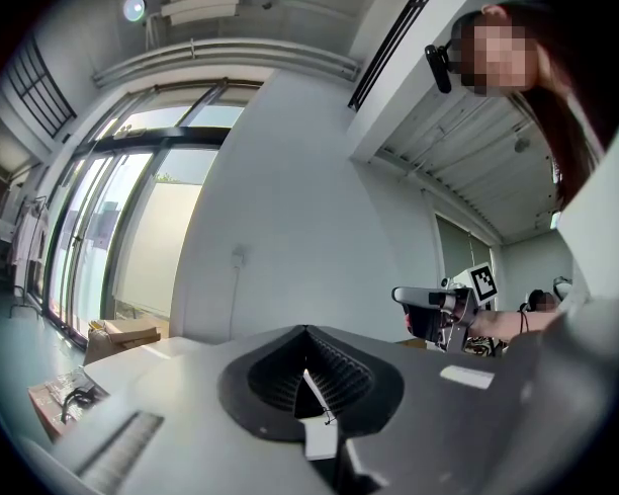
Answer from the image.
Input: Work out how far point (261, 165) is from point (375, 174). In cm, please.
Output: My estimate is 112.7 centimeters.
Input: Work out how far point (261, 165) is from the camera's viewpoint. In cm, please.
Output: Maybe 110.9 centimeters.
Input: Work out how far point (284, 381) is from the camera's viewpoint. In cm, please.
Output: Estimated at 7.1 centimeters.
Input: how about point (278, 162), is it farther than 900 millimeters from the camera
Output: yes
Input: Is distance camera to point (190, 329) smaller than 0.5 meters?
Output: no
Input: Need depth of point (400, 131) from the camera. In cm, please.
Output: Around 120.7 centimeters.
